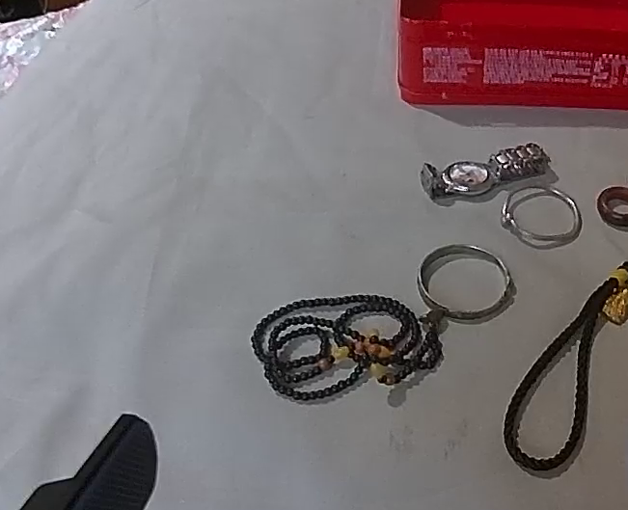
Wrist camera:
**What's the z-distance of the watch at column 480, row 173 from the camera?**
Approximately 35.5 centimeters.

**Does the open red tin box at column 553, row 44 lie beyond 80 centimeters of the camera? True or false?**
False.

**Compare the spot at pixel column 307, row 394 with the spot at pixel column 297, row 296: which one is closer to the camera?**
The spot at pixel column 307, row 394.

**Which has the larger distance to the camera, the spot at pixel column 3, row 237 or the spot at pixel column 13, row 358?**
The spot at pixel column 3, row 237.

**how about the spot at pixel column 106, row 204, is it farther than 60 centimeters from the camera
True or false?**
False.

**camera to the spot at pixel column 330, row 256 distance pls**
Approximately 33.0 centimeters.

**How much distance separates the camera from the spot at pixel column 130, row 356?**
Approximately 29.9 centimeters.

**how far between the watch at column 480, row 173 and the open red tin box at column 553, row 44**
Approximately 11.8 centimeters.

